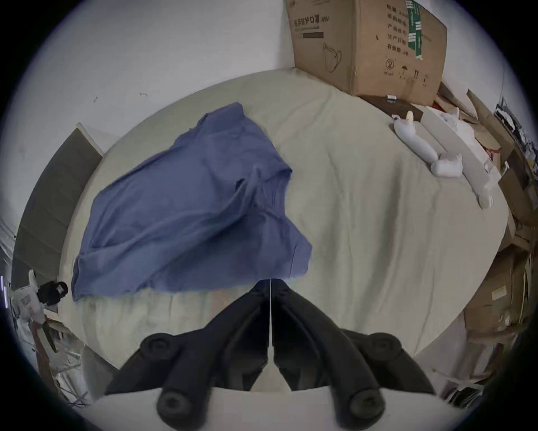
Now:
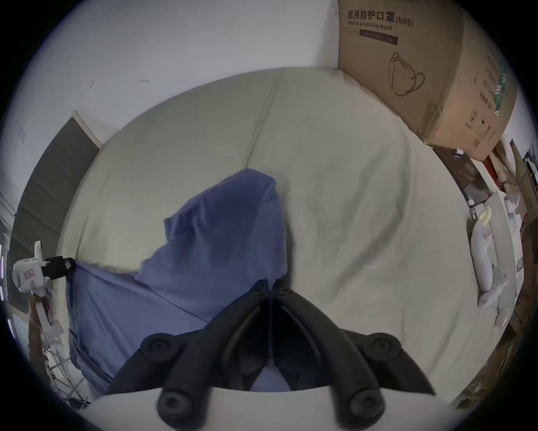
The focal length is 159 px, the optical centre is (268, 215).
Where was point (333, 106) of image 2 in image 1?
[281, 87]
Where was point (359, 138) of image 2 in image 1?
[294, 97]
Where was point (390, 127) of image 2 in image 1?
[320, 90]
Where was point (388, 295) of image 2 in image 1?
[313, 147]
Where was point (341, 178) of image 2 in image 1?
[279, 112]
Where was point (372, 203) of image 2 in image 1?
[297, 117]
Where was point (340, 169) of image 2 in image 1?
[278, 110]
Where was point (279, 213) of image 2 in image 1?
[244, 128]
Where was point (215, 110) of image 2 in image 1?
[204, 103]
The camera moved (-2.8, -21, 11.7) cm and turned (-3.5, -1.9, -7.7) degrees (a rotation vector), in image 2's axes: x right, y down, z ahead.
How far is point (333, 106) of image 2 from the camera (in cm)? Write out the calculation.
Same point in image 1: (281, 87)
Lens distortion: too large to triangulate
Depth: about 28.8 cm
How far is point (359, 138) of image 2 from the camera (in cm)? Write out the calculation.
Same point in image 1: (294, 97)
Lens distortion: too large to triangulate
Depth: about 23.1 cm
